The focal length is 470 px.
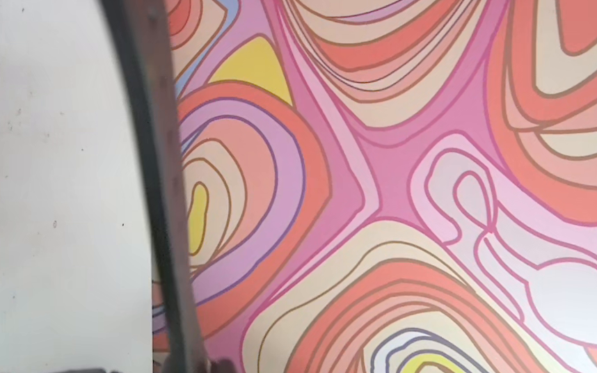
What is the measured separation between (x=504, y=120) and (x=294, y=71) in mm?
239

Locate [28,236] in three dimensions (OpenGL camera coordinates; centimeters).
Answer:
(-21.2, -3.8, -33.7)

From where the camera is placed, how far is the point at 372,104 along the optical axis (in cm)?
59.9

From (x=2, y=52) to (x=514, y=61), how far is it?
53.3cm

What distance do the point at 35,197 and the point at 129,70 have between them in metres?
0.358

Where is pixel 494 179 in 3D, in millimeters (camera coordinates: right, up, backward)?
(210, 13, -596)

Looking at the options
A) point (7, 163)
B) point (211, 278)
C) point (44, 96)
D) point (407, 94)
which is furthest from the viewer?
point (211, 278)

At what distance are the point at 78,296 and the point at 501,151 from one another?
48.0 cm

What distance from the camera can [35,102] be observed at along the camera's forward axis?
336 millimetres

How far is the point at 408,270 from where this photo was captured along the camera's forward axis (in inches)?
24.32

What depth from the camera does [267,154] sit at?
61.9cm

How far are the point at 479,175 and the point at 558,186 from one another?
76 millimetres

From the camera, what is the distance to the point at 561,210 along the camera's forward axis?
0.595 metres

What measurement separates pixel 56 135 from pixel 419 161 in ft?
1.366

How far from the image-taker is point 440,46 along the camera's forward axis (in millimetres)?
584

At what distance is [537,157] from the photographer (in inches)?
23.22

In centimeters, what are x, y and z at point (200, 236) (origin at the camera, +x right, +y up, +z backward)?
(-13.9, -6.3, -64.3)

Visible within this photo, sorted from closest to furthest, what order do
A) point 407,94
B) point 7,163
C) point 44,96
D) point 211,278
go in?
point 7,163, point 44,96, point 407,94, point 211,278

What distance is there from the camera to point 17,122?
0.316 metres

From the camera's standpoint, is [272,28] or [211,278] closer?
[272,28]

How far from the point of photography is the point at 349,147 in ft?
1.991

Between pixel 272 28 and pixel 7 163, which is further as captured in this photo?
pixel 272 28

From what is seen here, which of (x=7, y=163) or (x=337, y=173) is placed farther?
(x=337, y=173)
